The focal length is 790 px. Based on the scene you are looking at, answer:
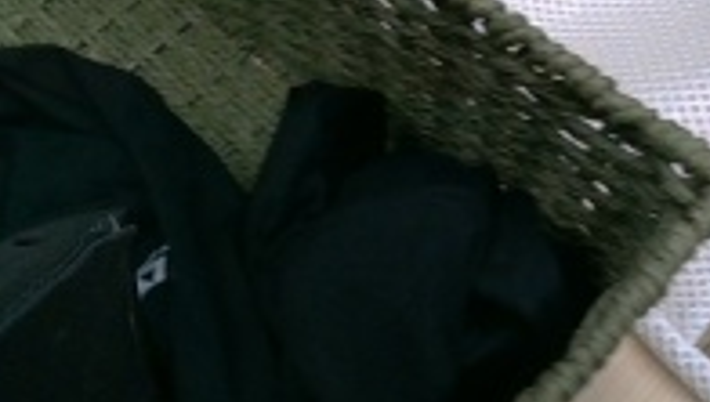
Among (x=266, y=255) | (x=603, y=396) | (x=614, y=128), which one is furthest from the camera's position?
(x=603, y=396)

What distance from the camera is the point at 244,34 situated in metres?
0.290

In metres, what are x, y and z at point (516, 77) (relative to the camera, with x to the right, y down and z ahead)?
(0.036, -0.027, 0.171)

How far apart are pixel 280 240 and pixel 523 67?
72mm

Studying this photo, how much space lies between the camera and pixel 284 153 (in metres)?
0.209

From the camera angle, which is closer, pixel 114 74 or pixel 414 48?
pixel 414 48

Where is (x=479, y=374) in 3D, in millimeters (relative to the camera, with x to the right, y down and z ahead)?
(28, 39, 174)

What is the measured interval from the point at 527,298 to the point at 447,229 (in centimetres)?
2.4

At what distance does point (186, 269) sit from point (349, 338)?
55mm

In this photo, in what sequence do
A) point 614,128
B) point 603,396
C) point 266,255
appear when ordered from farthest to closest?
point 603,396
point 266,255
point 614,128

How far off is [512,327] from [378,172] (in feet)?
0.167

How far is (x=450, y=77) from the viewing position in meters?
0.194

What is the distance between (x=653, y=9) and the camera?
0.288 meters

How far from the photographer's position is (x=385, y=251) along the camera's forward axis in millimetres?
179

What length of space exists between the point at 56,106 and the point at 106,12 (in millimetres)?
72

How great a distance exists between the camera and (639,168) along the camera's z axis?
0.157 m

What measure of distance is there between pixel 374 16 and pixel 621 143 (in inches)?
2.95

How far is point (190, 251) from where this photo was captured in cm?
21.2

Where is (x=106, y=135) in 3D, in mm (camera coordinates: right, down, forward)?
(-72, -19, 248)

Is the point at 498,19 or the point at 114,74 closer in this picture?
the point at 498,19

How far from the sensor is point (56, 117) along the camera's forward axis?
25.2 centimetres

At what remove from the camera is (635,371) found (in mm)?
243

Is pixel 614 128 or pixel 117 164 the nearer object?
pixel 614 128
